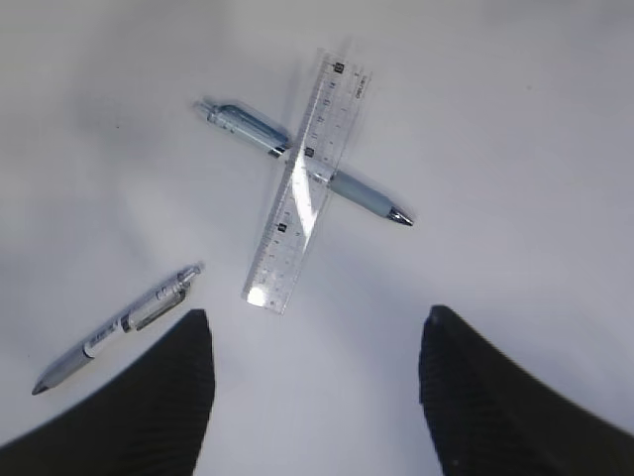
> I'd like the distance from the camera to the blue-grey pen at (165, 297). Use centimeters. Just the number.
31.3
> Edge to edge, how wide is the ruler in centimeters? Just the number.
3.0
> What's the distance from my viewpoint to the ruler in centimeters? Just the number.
28.8
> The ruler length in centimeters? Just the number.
16.0
